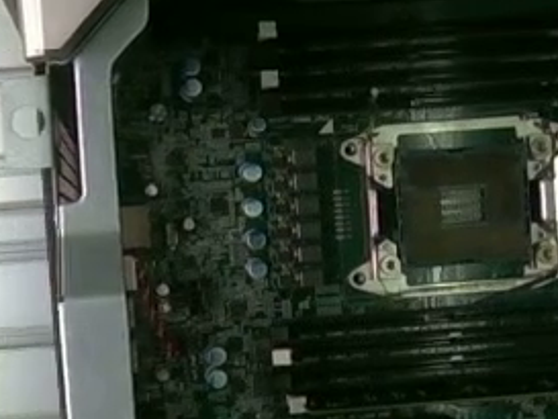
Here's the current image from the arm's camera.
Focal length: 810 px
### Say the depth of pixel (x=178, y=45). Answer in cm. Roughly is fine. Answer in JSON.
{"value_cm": 35}

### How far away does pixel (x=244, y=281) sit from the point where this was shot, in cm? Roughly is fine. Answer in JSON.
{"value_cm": 35}

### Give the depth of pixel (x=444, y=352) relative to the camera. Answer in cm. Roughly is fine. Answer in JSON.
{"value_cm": 36}

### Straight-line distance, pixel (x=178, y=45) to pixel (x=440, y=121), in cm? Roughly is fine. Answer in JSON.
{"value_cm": 12}

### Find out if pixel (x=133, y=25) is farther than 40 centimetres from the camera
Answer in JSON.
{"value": false}

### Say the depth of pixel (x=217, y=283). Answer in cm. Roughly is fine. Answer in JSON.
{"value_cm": 35}

